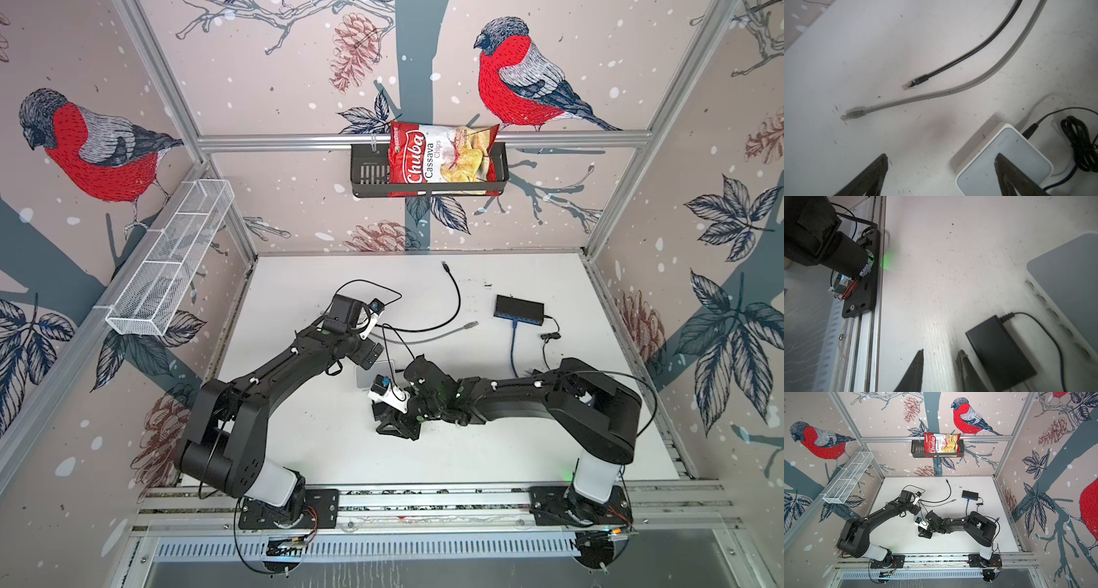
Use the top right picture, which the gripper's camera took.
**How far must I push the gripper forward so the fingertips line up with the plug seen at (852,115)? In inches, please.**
Looks like 4 inches.

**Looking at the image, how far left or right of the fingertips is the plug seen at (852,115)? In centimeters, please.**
Close to 16 centimeters left.

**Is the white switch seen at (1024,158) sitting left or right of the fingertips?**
Right!

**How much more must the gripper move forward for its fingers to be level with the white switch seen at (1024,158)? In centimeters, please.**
Estimated 3 centimeters.

